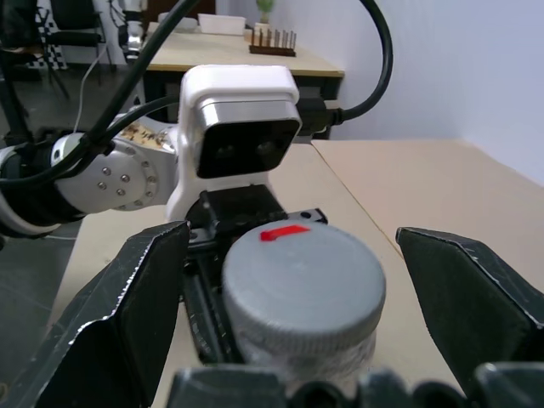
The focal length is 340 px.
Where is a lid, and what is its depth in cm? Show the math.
Location: (303, 284)
Opposite edges: (223, 286), (384, 286)
Size in pixels = 384 - 223 = 161 px
Physical size ≈ 4.7 cm
Distance = focal length * physical size / size in pixels = 340 * 4.7 / 161 = 9.9 cm
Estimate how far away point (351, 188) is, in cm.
55.6
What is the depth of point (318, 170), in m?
0.599
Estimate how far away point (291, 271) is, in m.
0.099
